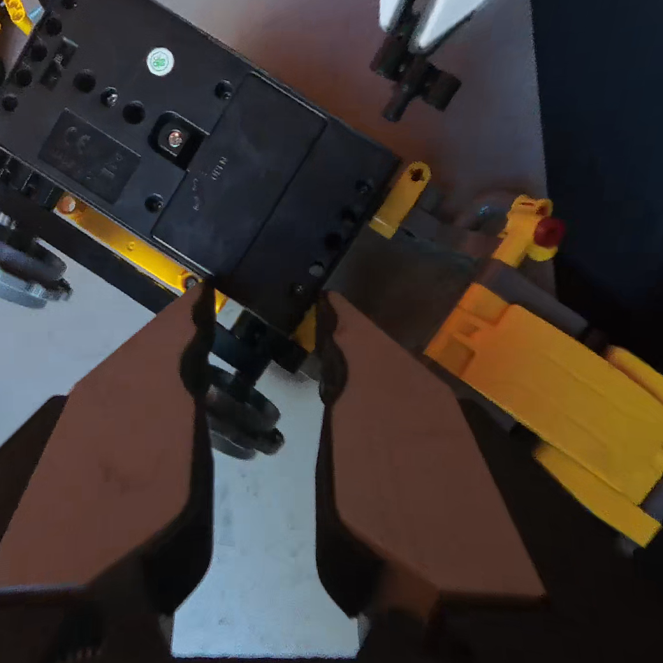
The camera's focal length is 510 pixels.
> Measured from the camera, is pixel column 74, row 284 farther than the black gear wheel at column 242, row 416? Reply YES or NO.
YES
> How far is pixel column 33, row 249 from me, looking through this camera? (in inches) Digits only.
5.5
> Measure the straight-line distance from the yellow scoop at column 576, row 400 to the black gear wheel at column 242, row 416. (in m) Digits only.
0.085
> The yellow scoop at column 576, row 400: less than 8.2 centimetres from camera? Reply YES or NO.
NO
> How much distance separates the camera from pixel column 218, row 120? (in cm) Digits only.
13.7
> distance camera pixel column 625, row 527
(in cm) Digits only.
14.1
